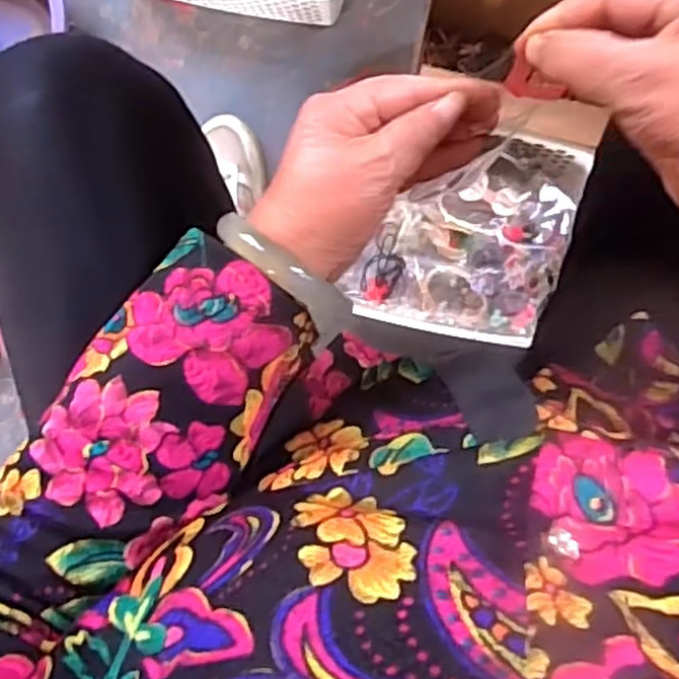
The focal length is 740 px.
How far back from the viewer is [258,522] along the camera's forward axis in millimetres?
253

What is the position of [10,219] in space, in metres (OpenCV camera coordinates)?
(-0.162, -0.060, 0.339)

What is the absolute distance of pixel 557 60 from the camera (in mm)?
298

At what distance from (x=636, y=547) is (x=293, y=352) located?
0.166 metres

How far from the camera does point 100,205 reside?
1.200 feet

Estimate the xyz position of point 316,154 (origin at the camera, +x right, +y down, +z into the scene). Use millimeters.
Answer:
(-12, -83, 319)

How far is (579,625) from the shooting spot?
0.686ft

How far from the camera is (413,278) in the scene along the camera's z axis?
71.8 cm

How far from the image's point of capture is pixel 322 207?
31.9 centimetres

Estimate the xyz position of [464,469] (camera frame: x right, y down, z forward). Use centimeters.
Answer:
(4.1, 4.3, 26.5)

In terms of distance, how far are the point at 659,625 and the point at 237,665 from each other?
112mm

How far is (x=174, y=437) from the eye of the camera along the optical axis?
0.317 metres

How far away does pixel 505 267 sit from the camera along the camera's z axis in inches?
27.84

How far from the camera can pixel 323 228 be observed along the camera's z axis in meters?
0.320

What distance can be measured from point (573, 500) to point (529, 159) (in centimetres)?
52.7
